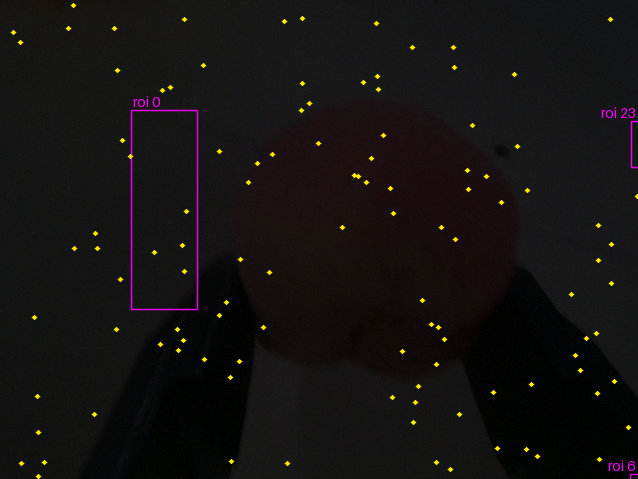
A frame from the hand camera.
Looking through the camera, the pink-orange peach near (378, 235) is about 0.059 m away.
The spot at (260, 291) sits 0.069 m from the camera.
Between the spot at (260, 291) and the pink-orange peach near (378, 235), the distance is 0.023 m.
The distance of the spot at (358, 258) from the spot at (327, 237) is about 0.006 m.
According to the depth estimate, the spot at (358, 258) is 0.059 m from the camera.
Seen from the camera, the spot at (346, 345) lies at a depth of 0.072 m.
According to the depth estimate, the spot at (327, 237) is 0.060 m from the camera.
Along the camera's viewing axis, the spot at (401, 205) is 0.060 m out.
